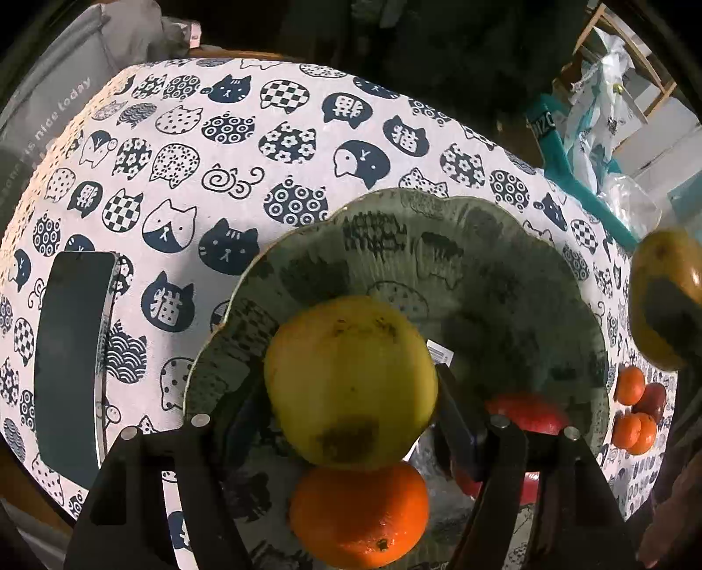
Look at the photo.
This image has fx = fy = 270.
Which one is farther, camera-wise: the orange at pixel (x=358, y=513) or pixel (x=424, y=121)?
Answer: pixel (x=424, y=121)
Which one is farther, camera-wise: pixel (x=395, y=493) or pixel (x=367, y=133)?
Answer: pixel (x=367, y=133)
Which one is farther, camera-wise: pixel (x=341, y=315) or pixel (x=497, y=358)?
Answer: pixel (x=497, y=358)
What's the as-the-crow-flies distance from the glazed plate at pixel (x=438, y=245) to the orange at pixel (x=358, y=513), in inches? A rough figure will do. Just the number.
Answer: 6
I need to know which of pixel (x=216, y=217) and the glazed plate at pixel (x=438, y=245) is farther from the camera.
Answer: glazed plate at pixel (x=438, y=245)
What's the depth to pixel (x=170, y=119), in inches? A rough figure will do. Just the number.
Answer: 6
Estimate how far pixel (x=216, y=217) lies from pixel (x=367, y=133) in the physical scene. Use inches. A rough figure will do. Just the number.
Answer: 5
